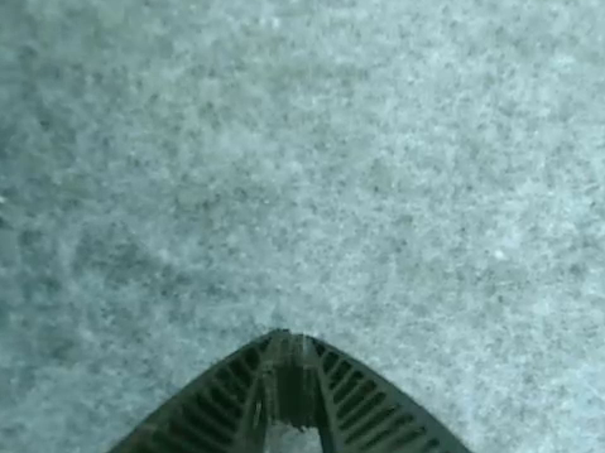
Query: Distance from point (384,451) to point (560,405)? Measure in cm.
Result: 6.5
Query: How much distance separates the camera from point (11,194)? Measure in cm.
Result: 12.4
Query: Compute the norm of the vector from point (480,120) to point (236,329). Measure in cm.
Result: 7.4
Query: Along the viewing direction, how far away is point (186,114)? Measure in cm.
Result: 12.8
